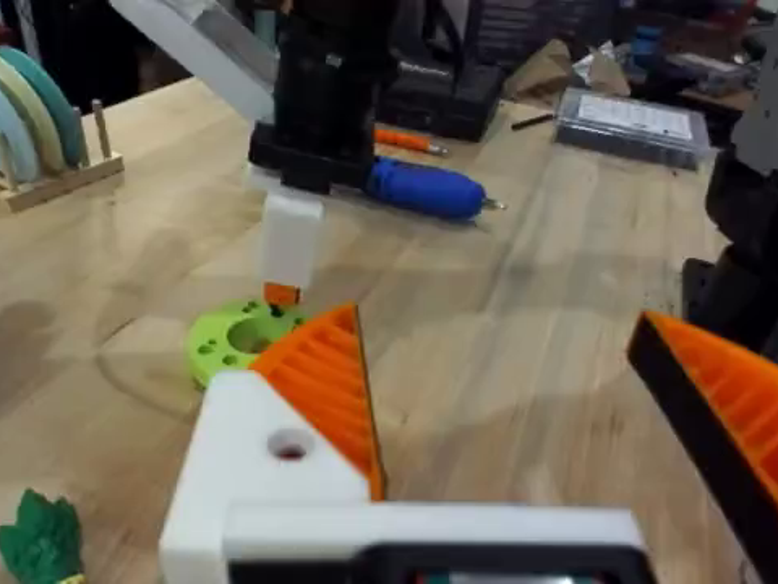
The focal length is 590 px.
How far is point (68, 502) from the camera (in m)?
0.306
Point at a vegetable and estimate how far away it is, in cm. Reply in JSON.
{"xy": [44, 537], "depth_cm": 26.7}
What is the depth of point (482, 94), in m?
0.775
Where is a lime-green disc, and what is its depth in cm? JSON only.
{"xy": [239, 338], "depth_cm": 41.0}
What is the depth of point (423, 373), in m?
0.414
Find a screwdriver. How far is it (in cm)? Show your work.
Pixel: (427, 188)
Edge pixels: (431, 214), (443, 168)
Size in pixels = √((443 - 431)² + (214 - 168)²) = 48 px
Real size ≈ 4.6 cm
Distance from the camera = focal length × real size / size in pixels = 590 × 4.6 / 48 = 56.5 cm
